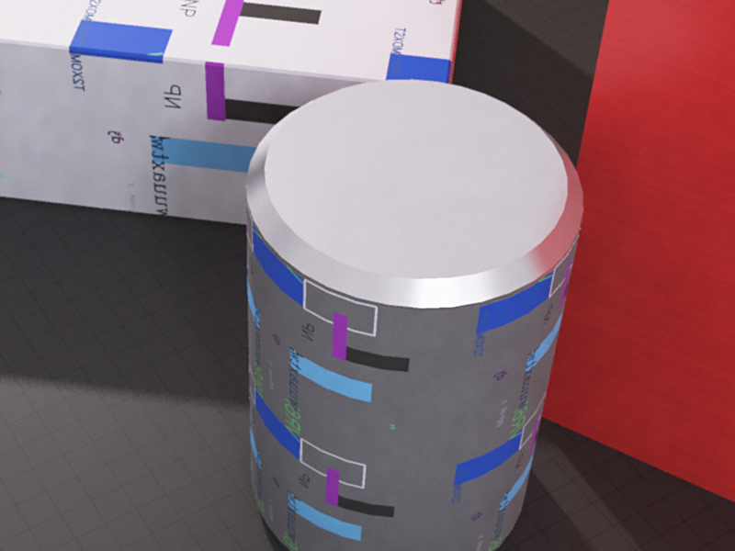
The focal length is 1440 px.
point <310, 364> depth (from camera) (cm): 31.2
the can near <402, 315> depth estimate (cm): 29.1
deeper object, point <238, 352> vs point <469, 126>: point <238, 352>
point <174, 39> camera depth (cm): 42.2
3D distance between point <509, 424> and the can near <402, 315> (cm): 5.3
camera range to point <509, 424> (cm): 32.9
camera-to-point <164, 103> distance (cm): 42.7
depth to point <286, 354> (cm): 31.6
